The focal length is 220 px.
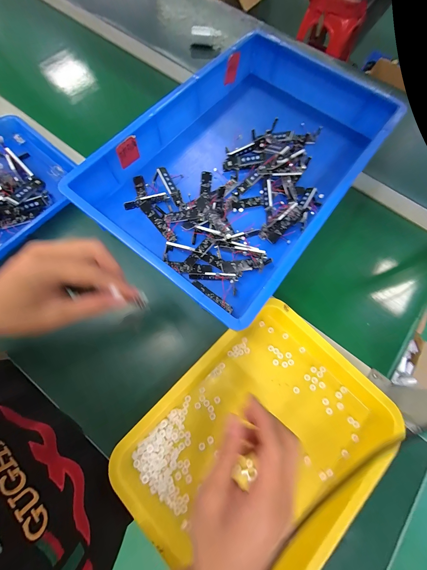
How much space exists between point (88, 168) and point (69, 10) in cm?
66.8

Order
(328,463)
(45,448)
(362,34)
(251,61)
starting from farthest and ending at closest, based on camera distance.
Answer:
(362,34), (251,61), (328,463), (45,448)

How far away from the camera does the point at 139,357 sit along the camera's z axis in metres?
0.42

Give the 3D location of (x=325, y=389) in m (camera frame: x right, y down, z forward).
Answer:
(0.169, 0.158, 0.327)

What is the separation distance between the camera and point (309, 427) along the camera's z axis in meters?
0.31

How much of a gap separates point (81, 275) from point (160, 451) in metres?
0.27

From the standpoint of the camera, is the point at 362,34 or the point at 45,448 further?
the point at 362,34

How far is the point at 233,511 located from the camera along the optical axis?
0.503ft

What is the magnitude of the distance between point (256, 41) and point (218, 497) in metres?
0.76

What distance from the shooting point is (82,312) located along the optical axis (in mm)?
200

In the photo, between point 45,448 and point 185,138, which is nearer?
point 45,448

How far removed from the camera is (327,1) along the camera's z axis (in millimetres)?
1270

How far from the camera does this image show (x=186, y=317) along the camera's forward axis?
42.6 cm

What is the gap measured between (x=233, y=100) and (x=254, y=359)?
0.57m

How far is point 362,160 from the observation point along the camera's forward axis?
1.252ft

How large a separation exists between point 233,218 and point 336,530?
0.45m

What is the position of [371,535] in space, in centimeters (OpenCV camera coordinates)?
(21.9, 34.7, 30.1)

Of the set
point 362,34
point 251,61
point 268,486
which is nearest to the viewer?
point 268,486

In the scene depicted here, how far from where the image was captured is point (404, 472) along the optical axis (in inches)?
12.72

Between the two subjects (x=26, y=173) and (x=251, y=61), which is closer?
(x=26, y=173)

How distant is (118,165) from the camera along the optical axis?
399 mm

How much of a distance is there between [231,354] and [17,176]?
0.51 metres

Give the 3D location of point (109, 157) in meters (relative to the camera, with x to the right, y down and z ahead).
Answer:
(-0.181, -0.221, 0.376)
